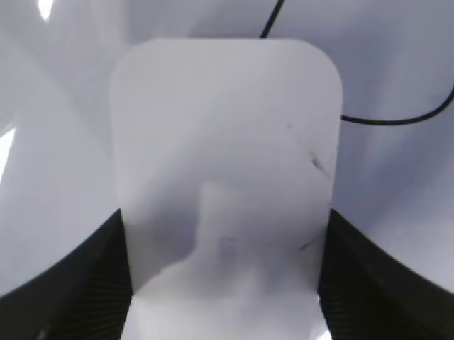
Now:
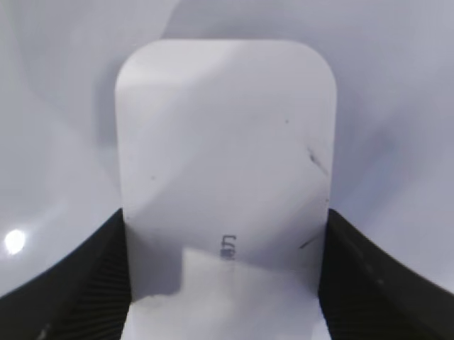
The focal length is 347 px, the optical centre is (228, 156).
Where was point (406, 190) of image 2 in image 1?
[438, 79]
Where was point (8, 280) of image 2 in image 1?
[73, 241]
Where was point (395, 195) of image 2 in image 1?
[424, 90]
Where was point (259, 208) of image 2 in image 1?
[204, 134]
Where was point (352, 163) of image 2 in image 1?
[354, 65]
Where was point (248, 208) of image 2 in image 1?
[194, 137]
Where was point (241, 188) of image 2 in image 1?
[180, 118]
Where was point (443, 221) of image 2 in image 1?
out of view
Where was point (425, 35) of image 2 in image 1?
out of view
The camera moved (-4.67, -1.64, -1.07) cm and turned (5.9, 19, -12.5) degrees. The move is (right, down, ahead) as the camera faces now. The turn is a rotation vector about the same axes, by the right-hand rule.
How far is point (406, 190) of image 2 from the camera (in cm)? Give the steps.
Match in image 1: (438, 79)
Lens distortion: small
With the camera's turn undone = (438, 79) rotated by (-5.9, -19, 12.5) degrees = (308, 152)
Parallax in x = 308 - 406 = -98 px
Pixels from centre = 308 - 228 = 80 px
Depth = (focal length * move right - pixels from centre * move ahead) / parallax = (347 * (-4.67) - 80 * (-1.07)) / (-98) = (-1620.49 - (-85.6)) / (-98) = -1534.89 / (-98) = 15.7 cm
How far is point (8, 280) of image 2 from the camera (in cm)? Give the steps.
Match in image 1: (73, 241)
Lens distortion: small
With the camera's turn undone = (73, 241) rotated by (-5.9, -19, 12.5) degrees = (-130, 246)
Parallax in x = -130 - 8 = -138 px
Pixels from centre = -130 - 228 = -358 px
Depth = (focal length * move right - pixels from centre * move ahead) / parallax = (347 * (-4.67) - (-358) * (-1.07)) / (-138) = (-1620.49 - 383.06) / (-138) = -2003.55 / (-138) = 14.5 cm
